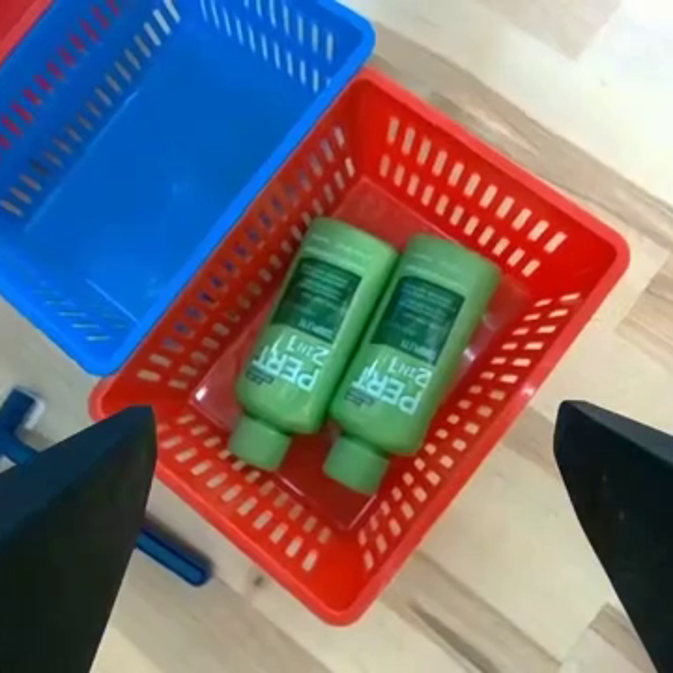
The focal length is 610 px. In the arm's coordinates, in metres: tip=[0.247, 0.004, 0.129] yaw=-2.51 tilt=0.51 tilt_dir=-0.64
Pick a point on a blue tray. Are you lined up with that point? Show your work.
Blue tray: pixel (94, 174)
Where the gripper would land: (396, 426)
Gap right in the picture ≈ -0.132 m
Gap up in the picture ≈ 0.110 m
Picture right, in the arm's axes = (cos(yaw), sin(yaw)) = (cos(-2.51), sin(-2.51)) = (-0.807, -0.590)
Picture up, in the arm's axes = (-sin(yaw), cos(yaw)) = (0.590, -0.807)
Move = gap right * picture right + gap up * picture up = -0.132 * (-0.807, -0.590) + 0.110 * (0.590, -0.807) = (0.171, -0.011) m
Goal = tip + move = (0.247, 0.004) + (0.171, -0.011) = (0.418, -0.007) m
Length of the move = sqrt(0.171^2 + (-0.011)^2) = 0.171 m
Lined up (within 0.02 m)? 0.171 >= 0.02, so no
